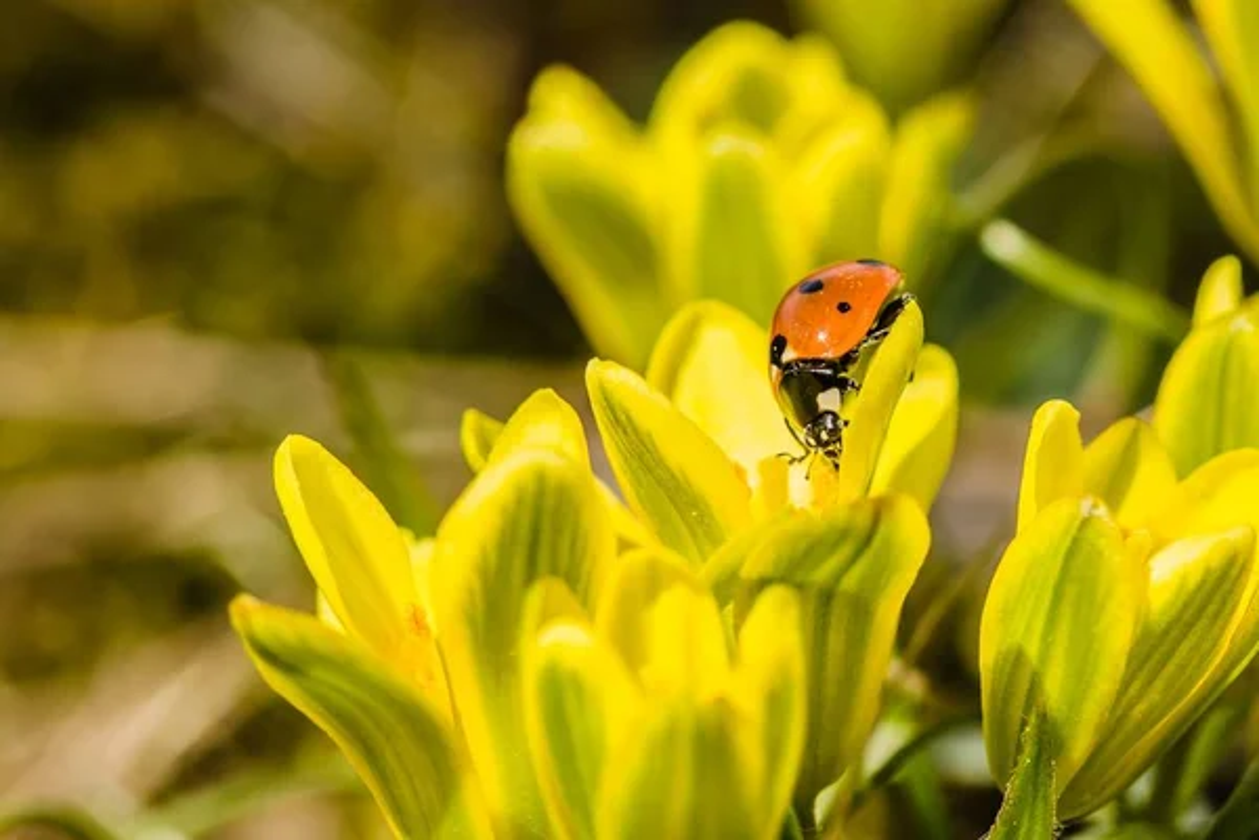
The distance between the lens and the ladybug @ (829, 345) is 8.1 cm.
The distance between the lens and the yellow flower @ (722, 183) is 10.0 cm.
In real life, the yellow flower @ (722, 183) is about 1.8 cm long.
